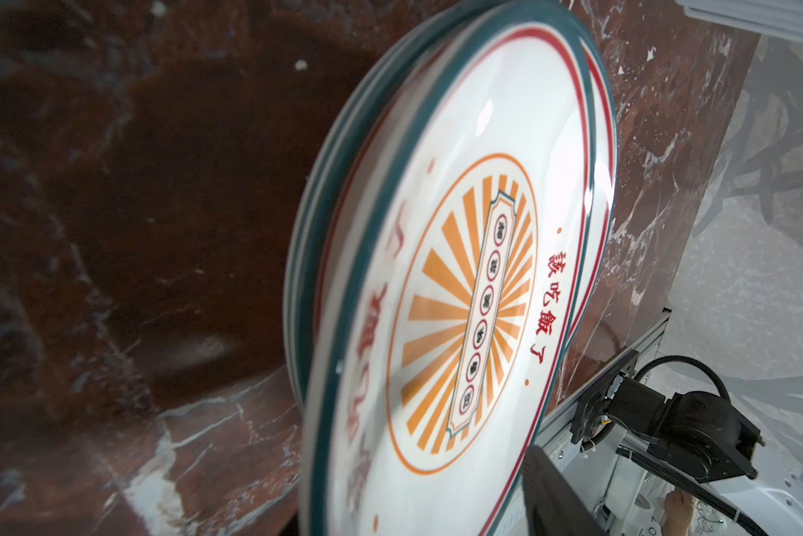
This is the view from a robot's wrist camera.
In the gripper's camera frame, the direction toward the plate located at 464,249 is up.
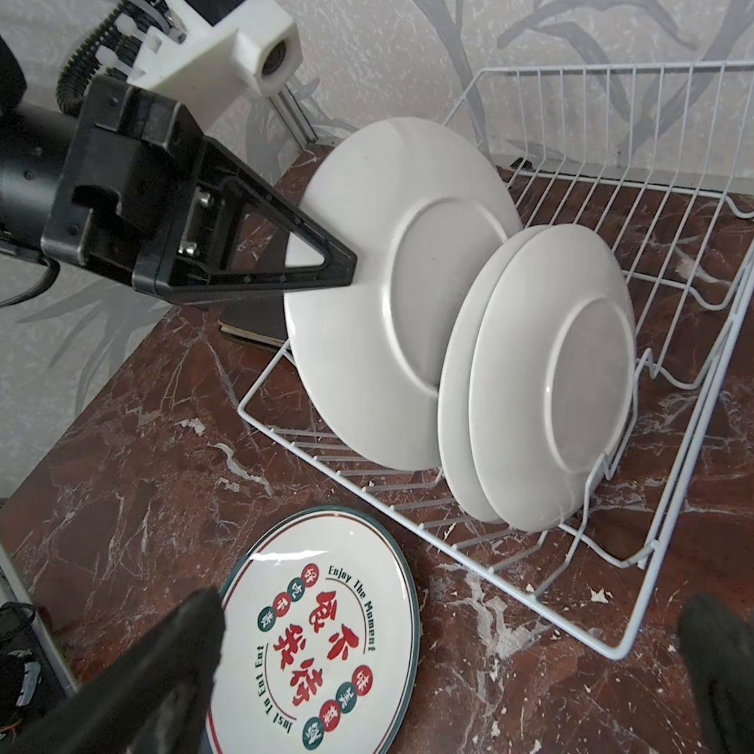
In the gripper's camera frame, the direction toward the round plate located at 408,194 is up.
